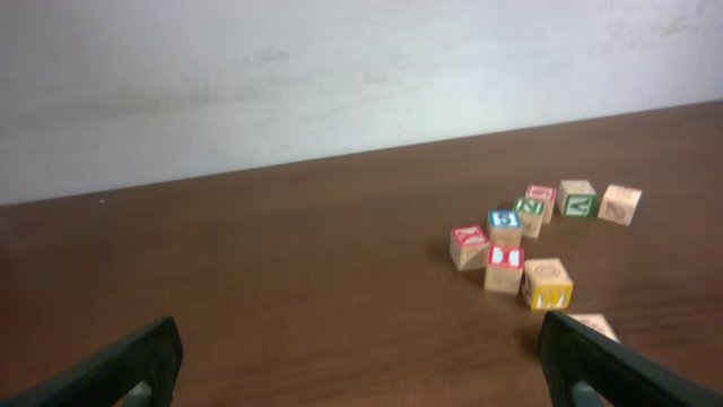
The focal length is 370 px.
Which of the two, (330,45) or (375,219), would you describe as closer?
(375,219)

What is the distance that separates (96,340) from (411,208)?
0.36m

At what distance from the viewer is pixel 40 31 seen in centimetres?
49.0

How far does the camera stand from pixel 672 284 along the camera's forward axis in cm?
32.3

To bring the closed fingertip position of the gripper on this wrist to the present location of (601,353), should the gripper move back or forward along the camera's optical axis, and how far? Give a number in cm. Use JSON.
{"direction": "back", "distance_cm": 2.2}

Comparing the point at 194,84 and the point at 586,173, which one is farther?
the point at 194,84

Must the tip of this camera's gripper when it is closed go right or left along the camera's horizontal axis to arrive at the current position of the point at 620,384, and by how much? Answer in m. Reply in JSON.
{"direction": "right", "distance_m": 0.048}

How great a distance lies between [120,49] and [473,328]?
580 mm

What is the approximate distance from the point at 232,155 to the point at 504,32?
0.48 m

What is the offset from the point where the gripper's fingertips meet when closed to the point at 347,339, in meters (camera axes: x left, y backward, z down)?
(0.011, -0.215, 0.081)

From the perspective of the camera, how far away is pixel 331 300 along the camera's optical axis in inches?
13.77

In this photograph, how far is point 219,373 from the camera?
0.29 meters

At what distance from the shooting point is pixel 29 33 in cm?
49.0

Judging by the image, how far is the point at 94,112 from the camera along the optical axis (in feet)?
1.80

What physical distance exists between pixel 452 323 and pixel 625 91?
597 millimetres

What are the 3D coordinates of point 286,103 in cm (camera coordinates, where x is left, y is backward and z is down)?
(12.0, -58.1, -16.0)

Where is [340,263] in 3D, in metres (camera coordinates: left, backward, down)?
(0.023, -0.393, 0.064)

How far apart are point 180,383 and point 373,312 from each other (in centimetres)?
16.7

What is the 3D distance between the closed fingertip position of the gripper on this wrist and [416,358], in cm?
21.6

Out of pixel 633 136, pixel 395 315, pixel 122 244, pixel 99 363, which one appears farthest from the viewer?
pixel 633 136

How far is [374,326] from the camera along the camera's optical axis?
1.049 ft

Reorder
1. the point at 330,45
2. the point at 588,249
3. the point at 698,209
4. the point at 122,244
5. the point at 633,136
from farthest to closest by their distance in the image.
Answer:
1. the point at 633,136
2. the point at 330,45
3. the point at 122,244
4. the point at 698,209
5. the point at 588,249

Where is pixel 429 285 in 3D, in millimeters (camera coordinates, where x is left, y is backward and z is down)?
(-65, -354, 78)

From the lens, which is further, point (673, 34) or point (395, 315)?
point (673, 34)

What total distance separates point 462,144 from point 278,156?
0.32 m

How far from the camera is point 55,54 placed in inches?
19.91

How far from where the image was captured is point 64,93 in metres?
0.53
